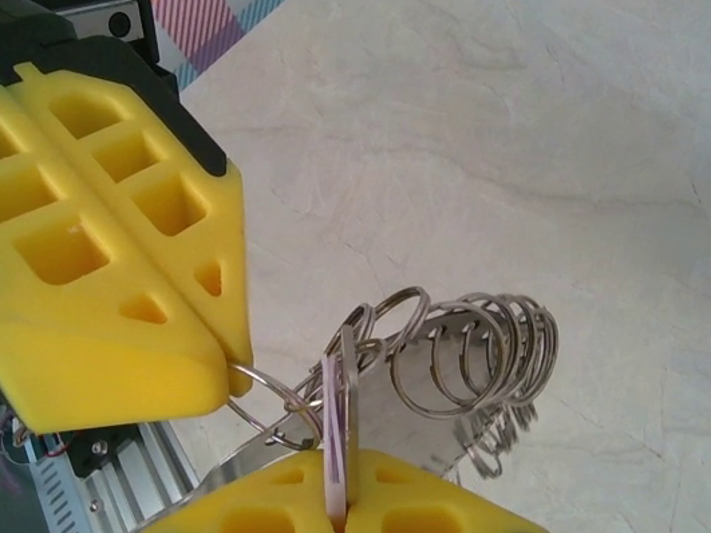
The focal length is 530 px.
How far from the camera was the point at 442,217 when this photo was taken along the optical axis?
0.466 metres

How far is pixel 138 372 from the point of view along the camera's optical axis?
0.075 metres

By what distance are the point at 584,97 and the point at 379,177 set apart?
19.2 cm

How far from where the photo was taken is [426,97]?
0.529 m

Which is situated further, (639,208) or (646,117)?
(646,117)

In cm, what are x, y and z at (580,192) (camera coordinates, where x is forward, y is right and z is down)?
(43.6, 18.2, -6.0)

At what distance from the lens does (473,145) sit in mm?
488

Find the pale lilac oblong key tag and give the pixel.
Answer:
[338,406]

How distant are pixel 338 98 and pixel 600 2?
0.266 metres

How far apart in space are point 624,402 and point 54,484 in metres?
0.493

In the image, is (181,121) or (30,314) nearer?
(30,314)

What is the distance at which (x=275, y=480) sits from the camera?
7.8 cm

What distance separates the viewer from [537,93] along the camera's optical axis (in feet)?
1.609

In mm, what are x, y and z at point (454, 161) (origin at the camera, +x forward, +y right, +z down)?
(487, 90, -96)

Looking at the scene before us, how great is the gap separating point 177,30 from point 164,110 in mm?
669

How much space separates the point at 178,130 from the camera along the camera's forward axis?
0.096 m

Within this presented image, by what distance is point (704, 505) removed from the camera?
0.324m

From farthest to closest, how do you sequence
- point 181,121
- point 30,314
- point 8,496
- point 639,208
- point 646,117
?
point 8,496
point 646,117
point 639,208
point 181,121
point 30,314
